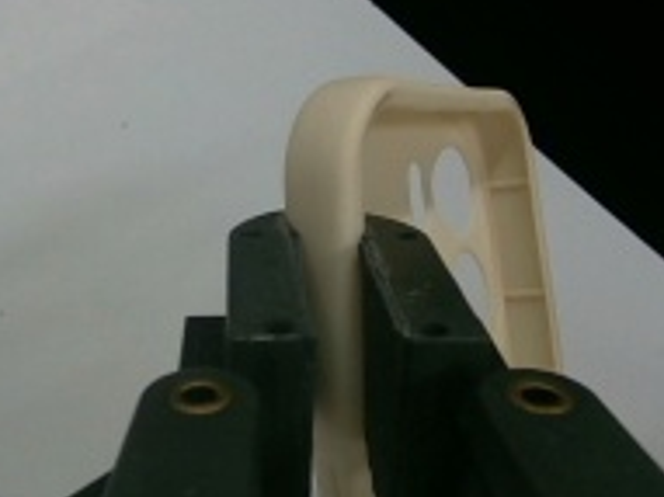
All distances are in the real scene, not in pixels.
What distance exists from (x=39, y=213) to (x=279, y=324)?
22.3 cm

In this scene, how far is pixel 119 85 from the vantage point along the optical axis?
33.8cm

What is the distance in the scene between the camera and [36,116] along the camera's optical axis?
0.998 feet

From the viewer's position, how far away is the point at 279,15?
1.403 feet

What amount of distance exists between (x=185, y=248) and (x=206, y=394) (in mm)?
232

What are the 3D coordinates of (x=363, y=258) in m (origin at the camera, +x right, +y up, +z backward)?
(0.004, -0.001, -0.098)

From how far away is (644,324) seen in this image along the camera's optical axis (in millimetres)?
396

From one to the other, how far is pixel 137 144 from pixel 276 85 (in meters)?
0.096

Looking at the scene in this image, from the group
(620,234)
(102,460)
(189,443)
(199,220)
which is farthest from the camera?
(620,234)

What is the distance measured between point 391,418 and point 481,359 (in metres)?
0.012

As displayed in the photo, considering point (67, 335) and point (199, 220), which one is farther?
point (199, 220)

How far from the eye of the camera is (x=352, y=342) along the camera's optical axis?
0.100 m

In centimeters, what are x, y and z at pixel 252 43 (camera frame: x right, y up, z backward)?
(-4.4, 11.1, -40.2)

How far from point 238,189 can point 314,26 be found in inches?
5.94

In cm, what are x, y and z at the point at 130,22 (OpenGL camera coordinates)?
(-10.1, 11.3, -36.7)

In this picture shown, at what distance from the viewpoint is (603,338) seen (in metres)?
0.376

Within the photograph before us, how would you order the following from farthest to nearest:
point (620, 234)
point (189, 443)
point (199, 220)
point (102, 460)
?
point (620, 234), point (199, 220), point (102, 460), point (189, 443)

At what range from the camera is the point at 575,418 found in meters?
0.070

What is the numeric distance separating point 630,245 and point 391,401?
1.260 feet

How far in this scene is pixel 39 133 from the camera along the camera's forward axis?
300 millimetres

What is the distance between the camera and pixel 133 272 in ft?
0.922

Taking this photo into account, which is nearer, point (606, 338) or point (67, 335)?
point (67, 335)

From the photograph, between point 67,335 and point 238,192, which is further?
point 238,192
